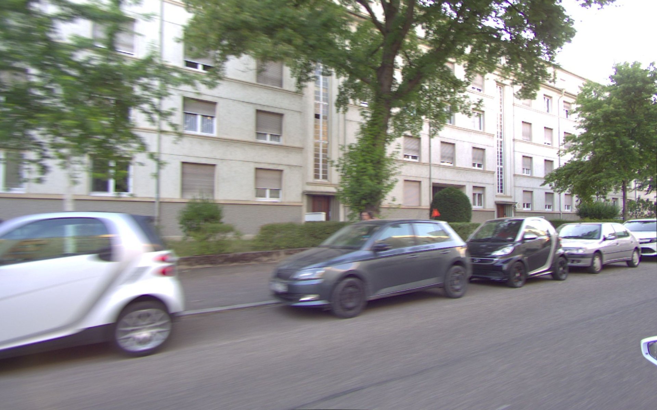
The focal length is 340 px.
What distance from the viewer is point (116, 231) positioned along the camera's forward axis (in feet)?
12.1

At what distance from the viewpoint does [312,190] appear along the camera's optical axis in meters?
19.1

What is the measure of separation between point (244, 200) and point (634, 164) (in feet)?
71.5

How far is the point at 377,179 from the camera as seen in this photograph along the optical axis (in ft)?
36.7

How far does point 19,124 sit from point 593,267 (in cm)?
1408

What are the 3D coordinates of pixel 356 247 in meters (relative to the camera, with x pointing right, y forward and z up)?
(0.40, 5.28, -0.61)

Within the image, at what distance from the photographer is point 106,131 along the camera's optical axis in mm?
7226

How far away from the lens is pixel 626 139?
18.1m

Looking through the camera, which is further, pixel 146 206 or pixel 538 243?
pixel 146 206

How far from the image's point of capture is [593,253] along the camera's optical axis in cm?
946

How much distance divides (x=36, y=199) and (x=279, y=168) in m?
10.4

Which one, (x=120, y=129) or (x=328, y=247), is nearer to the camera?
(x=328, y=247)

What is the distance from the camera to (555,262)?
833 cm

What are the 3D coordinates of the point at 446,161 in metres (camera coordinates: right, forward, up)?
(8.72, 25.50, 3.33)

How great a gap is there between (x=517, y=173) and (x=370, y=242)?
29.3 metres

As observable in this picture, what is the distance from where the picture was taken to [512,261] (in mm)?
7382

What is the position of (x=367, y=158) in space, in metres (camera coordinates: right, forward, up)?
(1.18, 10.83, 1.53)

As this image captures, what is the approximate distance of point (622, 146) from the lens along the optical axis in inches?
722

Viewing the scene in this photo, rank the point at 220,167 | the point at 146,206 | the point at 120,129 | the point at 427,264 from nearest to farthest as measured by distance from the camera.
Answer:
the point at 427,264 → the point at 120,129 → the point at 146,206 → the point at 220,167

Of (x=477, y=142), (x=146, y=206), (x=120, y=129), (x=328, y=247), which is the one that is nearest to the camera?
(x=328, y=247)

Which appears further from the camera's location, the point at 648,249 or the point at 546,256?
the point at 648,249

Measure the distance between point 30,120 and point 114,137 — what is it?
1992mm

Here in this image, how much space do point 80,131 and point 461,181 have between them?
2445cm
